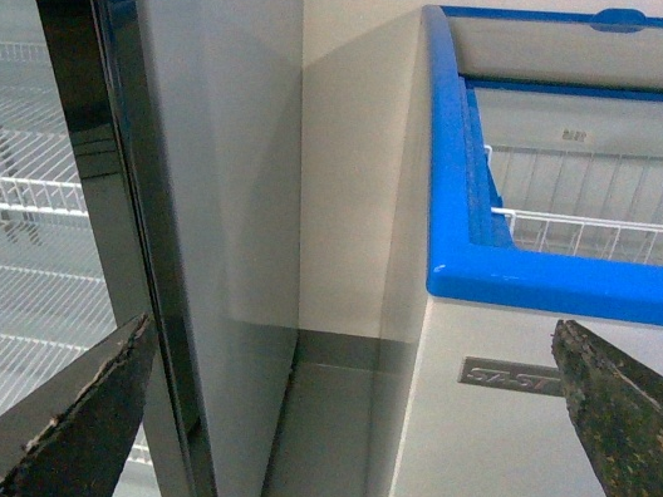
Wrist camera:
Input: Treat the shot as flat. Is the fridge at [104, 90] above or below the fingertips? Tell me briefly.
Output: In the shot, the fridge at [104, 90] is above the fingertips.
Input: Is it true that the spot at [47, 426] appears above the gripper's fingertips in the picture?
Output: No.
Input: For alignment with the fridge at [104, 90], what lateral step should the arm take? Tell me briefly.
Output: Approximately 114mm left.
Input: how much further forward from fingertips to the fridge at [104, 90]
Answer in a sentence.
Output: The fridge at [104, 90] is 182mm ahead.
